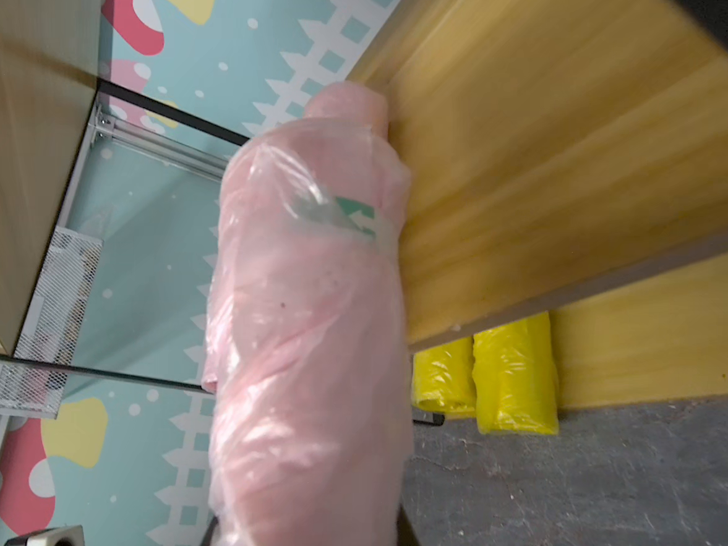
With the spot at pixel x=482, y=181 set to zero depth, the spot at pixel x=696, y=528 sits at 62 millimeters.
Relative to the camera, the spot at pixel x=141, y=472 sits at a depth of 667 millimeters.
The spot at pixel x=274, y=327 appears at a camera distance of 82 millimeters.
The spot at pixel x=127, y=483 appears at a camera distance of 650 millimeters.
